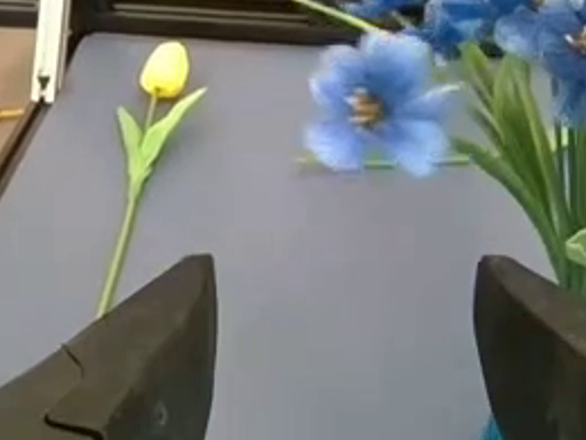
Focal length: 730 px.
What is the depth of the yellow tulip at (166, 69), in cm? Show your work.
Actual size ≈ 4.9 cm
Endpoints: (153, 96), (180, 44)
Size in the image = √((180 - 153)² + (96 - 44)²) = 59 px
Depth = focal length · actual size / size in the image = 730 · 4.9 / 59 = 60.6 cm
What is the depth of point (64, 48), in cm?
61.9
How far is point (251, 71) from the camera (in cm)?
62.8
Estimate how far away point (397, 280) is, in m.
0.46
